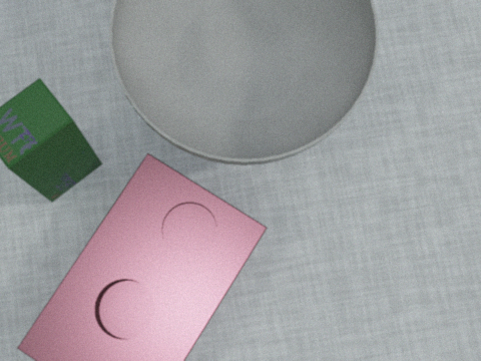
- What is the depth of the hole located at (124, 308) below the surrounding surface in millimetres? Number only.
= 13
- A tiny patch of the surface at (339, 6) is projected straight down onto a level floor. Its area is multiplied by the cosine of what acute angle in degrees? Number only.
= 47
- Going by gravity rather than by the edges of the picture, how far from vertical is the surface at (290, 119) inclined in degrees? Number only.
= 62
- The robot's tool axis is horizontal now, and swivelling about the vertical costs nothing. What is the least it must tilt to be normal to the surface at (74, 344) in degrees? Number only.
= 90
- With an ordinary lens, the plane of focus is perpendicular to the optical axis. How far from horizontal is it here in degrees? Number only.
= 12
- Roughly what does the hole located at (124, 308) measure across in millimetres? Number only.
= 24
